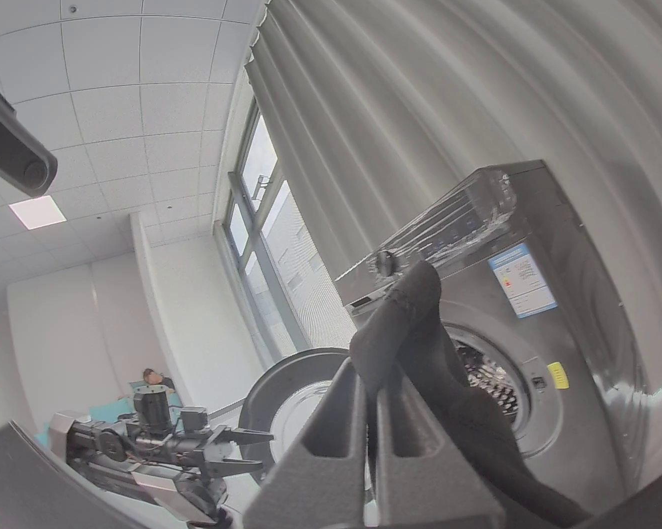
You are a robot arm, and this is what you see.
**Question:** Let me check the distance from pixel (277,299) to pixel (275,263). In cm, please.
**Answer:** 42 cm

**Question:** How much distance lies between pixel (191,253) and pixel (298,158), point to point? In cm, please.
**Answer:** 350 cm

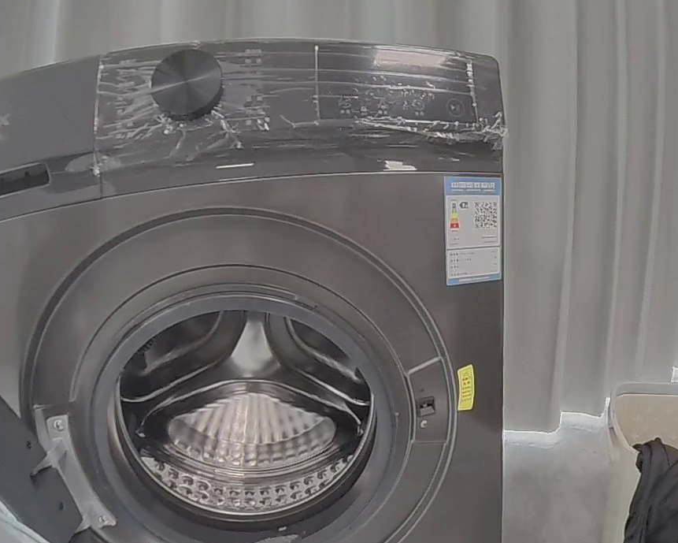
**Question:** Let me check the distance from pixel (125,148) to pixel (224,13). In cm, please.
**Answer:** 62 cm

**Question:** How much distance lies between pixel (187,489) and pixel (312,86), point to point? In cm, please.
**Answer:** 49 cm

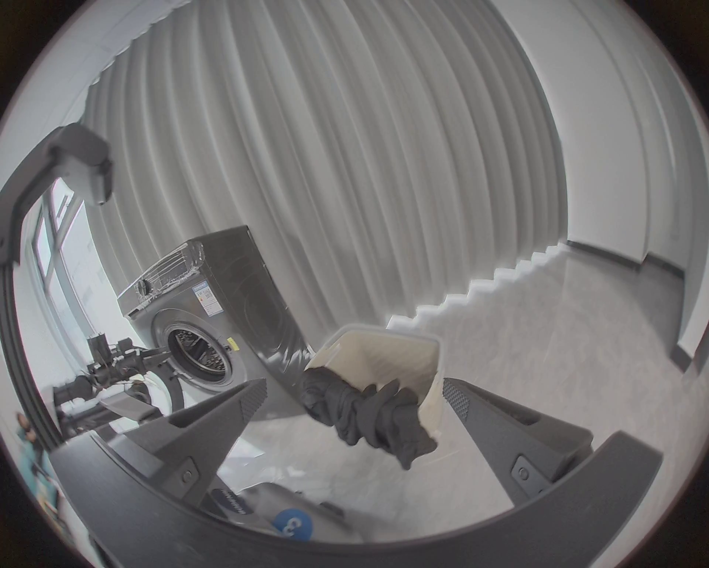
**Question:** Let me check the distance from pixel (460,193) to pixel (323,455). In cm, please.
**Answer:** 139 cm

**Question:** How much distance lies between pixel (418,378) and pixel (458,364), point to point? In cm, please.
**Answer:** 26 cm

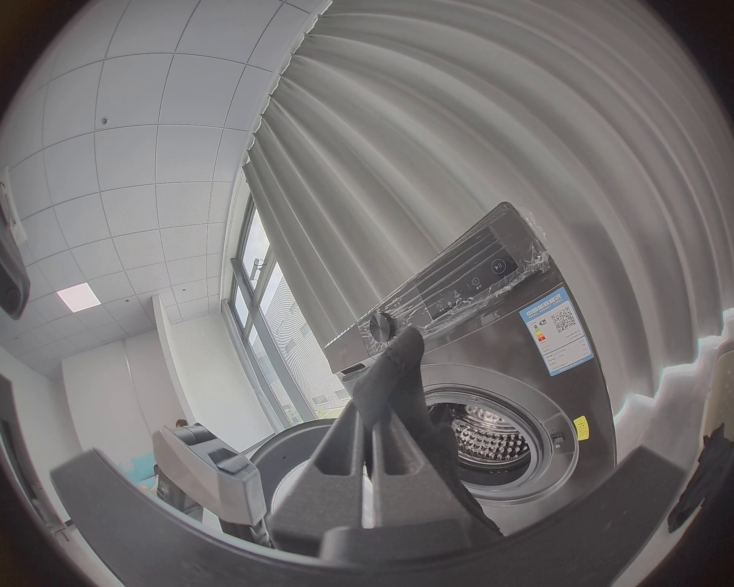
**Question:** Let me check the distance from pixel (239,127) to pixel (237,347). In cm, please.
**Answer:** 348 cm

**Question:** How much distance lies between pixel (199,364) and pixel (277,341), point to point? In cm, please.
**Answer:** 197 cm

